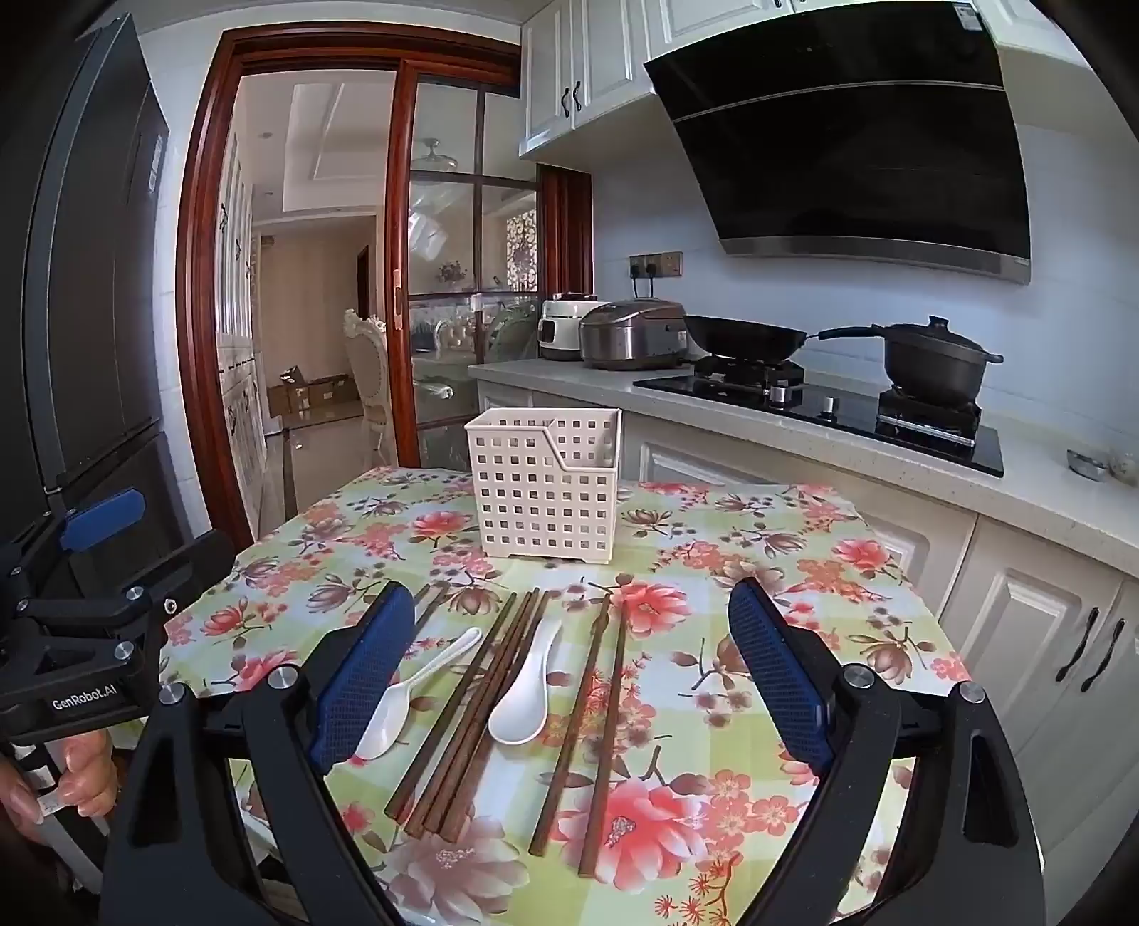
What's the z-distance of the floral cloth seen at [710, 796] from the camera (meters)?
0.201 meters

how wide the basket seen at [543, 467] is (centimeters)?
14.5 centimeters

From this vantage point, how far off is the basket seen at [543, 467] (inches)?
16.8 inches

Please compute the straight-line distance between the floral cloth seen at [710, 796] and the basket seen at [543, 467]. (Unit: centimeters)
32.0 centimeters

